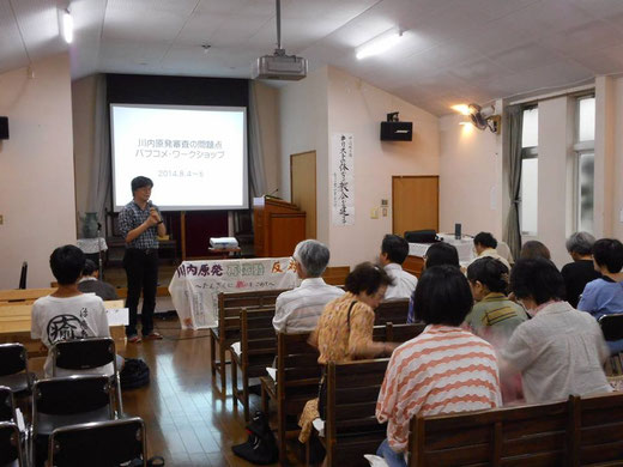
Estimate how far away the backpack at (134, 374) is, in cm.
450.8
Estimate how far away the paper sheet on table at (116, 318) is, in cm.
353.2
